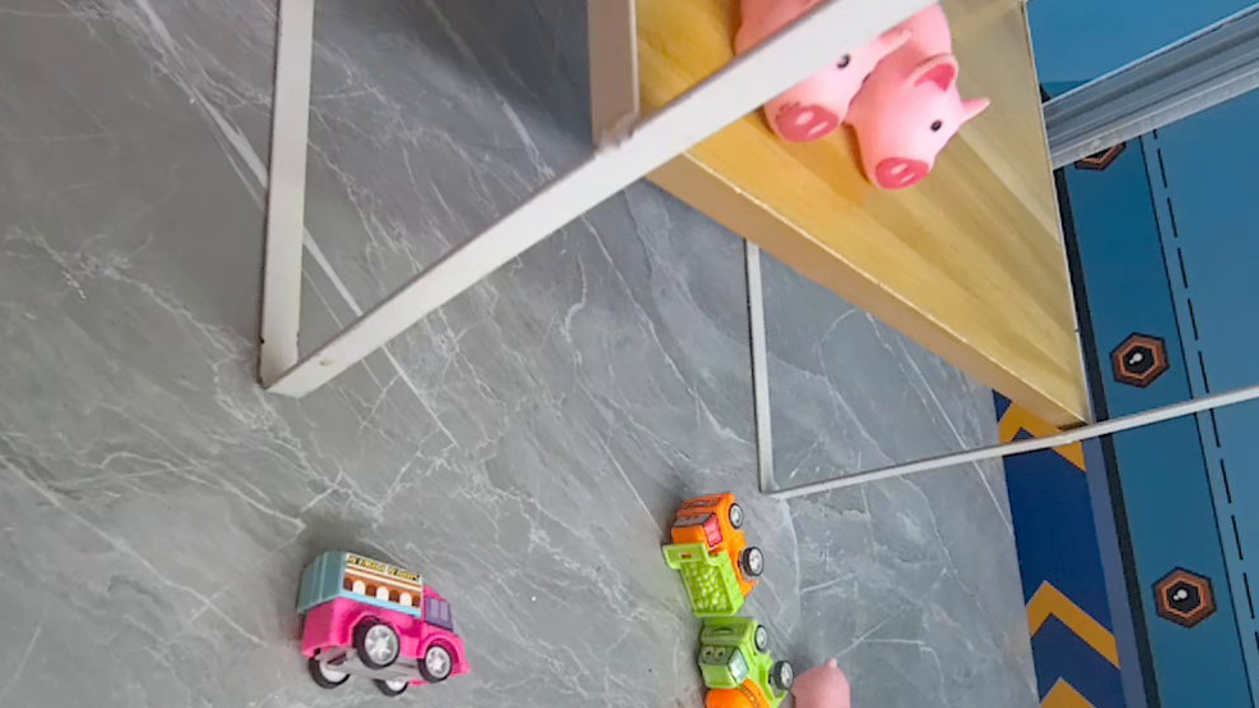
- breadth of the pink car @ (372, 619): 3.4cm.
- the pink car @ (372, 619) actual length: 4.7cm.
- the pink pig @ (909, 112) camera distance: 21.9cm.
